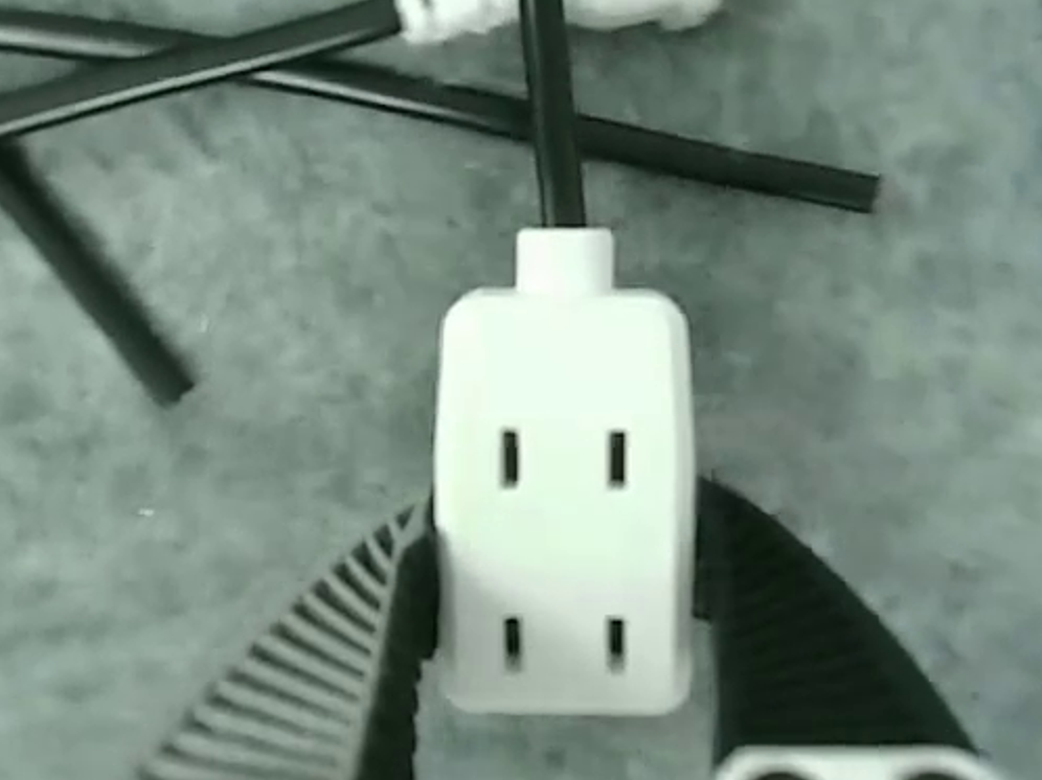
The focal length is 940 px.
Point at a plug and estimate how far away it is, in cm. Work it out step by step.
Position in the image: (565, 394)
Edge pixels: (563, 231), (563, 714)
Size in the image = 714 - 231 = 483 px
Real size ~ 5.5 cm
Depth = focal length * real size / size in the image = 940 * 5.5 / 483 = 10.7 cm
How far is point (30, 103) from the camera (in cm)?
11.7
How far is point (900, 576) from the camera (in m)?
0.155
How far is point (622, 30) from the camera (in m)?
0.134
